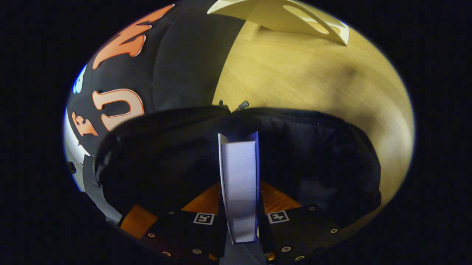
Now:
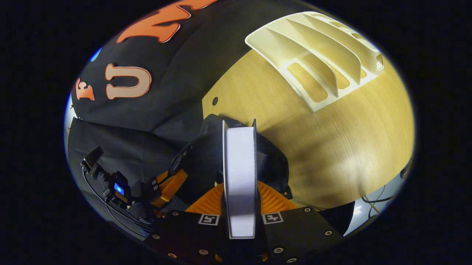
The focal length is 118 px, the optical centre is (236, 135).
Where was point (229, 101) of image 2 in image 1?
[234, 96]
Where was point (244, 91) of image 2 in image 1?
[245, 75]
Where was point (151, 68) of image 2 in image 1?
[135, 86]
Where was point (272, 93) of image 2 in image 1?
[275, 58]
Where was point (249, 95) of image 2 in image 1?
[251, 75]
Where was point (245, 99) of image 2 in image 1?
[250, 82]
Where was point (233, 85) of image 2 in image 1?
[231, 77]
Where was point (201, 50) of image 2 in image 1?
[180, 54]
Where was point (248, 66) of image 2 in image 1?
[238, 52]
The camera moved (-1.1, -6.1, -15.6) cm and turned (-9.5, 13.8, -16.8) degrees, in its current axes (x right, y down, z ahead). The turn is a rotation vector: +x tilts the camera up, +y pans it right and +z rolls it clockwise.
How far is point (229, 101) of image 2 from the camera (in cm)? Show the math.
Match in image 1: (234, 96)
Lens distortion: too large to triangulate
Estimated depth ≈ 53.2 cm
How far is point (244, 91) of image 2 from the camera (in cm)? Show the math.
Match in image 1: (245, 75)
Lens distortion: too large to triangulate
Estimated depth ≈ 46.3 cm
